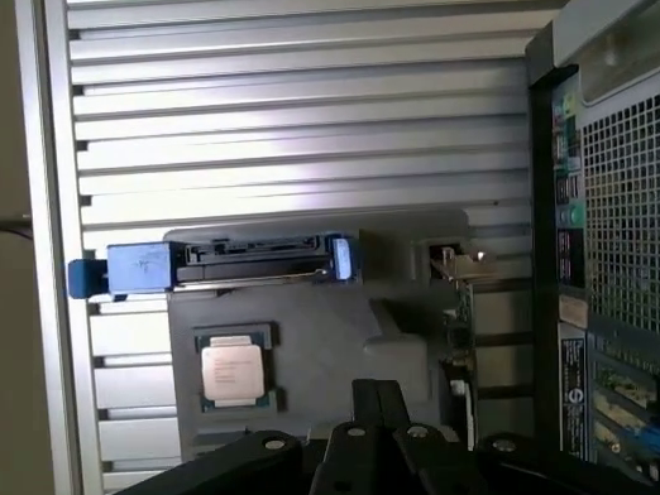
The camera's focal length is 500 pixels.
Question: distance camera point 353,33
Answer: 35.0 cm.

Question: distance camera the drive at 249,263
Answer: 20.1 cm.

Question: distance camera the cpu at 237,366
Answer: 33.5 cm.

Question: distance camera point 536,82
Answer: 32.0 cm.

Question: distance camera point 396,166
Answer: 35.3 cm.

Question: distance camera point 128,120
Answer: 35.6 cm.

